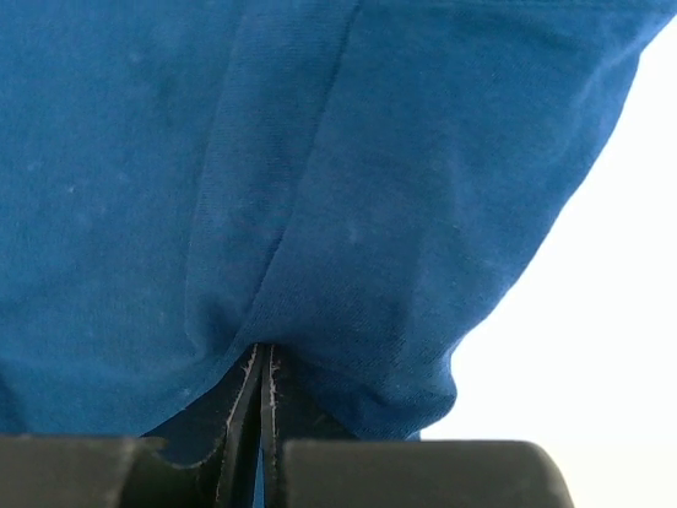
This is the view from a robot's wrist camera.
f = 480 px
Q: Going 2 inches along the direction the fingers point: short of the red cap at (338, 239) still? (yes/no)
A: Not in frame
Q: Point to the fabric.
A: (260, 184)
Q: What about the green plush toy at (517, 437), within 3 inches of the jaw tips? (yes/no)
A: Not visible
